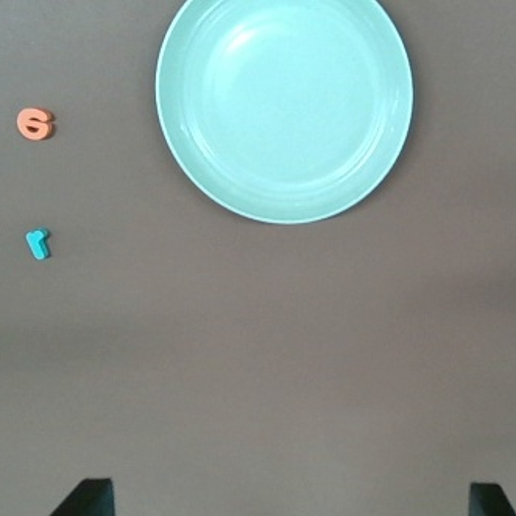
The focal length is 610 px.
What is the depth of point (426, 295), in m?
0.549
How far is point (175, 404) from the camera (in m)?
0.592
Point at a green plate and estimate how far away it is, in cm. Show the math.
Location: (284, 89)
Edge pixels: (155, 91), (413, 91)
Size in the image = 413 - 155 = 258 px
Real size: about 20.0 cm
Depth = focal length * real size / size in the image = 610 * 20.0 / 258 = 47.3 cm
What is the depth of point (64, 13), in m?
0.468
